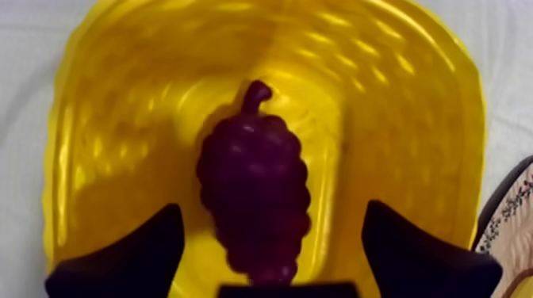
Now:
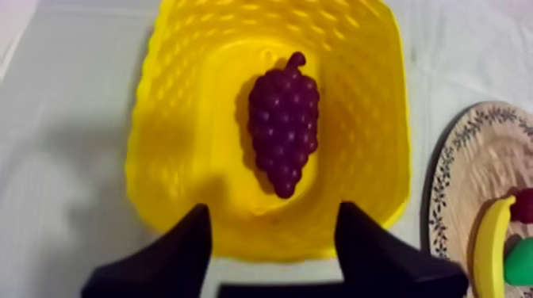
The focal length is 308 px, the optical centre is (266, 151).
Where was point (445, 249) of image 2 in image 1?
out of view
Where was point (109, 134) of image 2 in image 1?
hidden
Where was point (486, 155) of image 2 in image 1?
out of view
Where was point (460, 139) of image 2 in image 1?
[511, 206]
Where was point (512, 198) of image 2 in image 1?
out of view
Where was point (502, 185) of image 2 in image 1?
out of view
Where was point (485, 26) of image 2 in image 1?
out of view
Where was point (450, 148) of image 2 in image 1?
[497, 221]
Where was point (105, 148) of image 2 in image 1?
hidden
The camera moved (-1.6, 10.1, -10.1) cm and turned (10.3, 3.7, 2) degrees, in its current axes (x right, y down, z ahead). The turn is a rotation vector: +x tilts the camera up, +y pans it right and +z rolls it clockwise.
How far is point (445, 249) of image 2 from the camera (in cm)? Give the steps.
In image 1: out of view, so can't triangulate
Depth ≈ 29.9 cm
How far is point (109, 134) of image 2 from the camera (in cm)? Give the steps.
In image 1: hidden, so can't triangulate
Depth ≈ 29.0 cm
